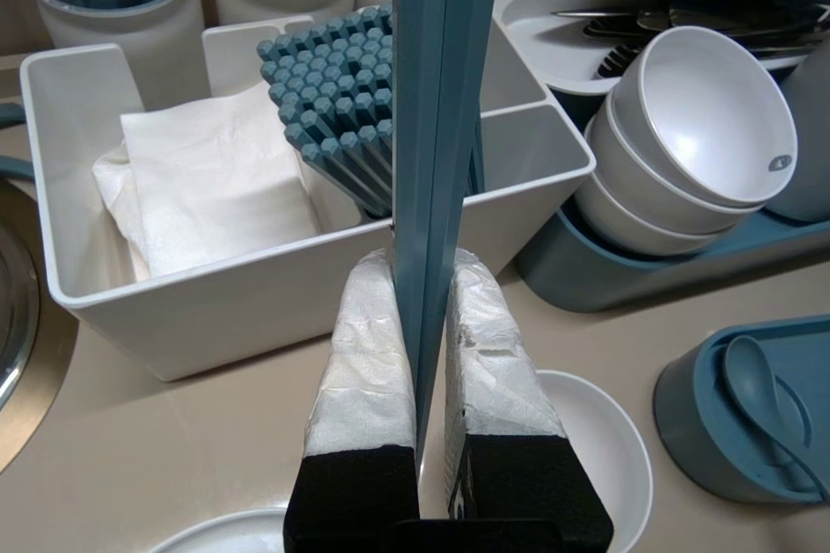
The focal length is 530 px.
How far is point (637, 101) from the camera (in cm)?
28.2
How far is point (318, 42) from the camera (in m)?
0.209
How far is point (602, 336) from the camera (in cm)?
45.8
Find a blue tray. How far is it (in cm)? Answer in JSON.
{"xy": [827, 349], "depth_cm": 44.0}
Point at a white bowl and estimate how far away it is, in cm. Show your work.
Pixel: (647, 194)
Edge pixels: (586, 132), (725, 228)
Size in the image = sqrt((725 - 586)**2 + (228 - 132)**2) = 169 px
Actual size ~ 9.9 cm
Distance from the camera = focal length * actual size / size in the image = 530 * 9.9 / 169 = 31.0 cm
